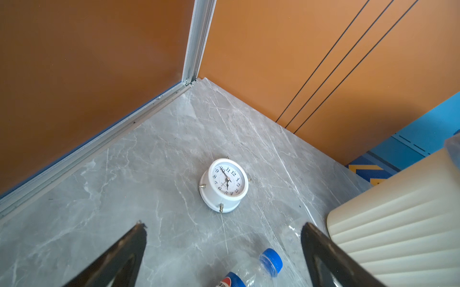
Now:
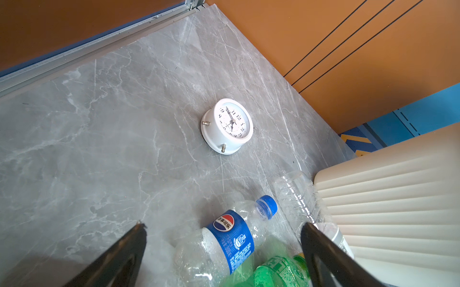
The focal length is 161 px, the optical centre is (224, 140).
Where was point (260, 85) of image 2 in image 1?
[254, 135]
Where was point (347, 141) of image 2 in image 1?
[357, 171]
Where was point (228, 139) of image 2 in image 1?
[224, 198]
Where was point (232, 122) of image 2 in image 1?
[227, 180]
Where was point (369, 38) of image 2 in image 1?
[342, 79]
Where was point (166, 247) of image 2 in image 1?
out of view
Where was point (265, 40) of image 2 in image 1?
[252, 96]
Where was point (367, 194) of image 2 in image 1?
[382, 236]
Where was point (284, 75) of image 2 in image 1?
[276, 120]
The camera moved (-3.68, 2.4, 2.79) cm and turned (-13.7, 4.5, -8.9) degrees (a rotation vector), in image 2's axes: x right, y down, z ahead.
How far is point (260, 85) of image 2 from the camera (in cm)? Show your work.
Same point in image 1: (254, 135)
Lens distortion: small
With the camera's turn undone = (254, 135) rotated by (13.7, -4.5, 8.9) degrees = (245, 100)
Parallax in x = 245 - 260 = -15 px
Pixels from centre = 245 - 224 = 21 px
Depth = (focal length * move right - pixels from centre * move ahead) / parallax = (161 * (-3.68) - 21 * 2.79) / (-15) = (-592.48 - 58.59) / (-15) = -651.07 / (-15) = 43.4 cm
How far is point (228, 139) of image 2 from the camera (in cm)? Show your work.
Same point in image 1: (224, 198)
Lens distortion: small
With the camera's turn undone = (224, 198) rotated by (13.7, -4.5, 8.9) degrees = (206, 156)
Parallax in x = 206 - 228 = -22 px
Pixels from centre = 206 - 224 = -18 px
Depth = (focal length * move right - pixels from centre * move ahead) / parallax = (161 * (-3.68) - (-18) * 2.79) / (-22) = (-592.48 - (-50.22)) / (-22) = -542.26 / (-22) = 24.6 cm
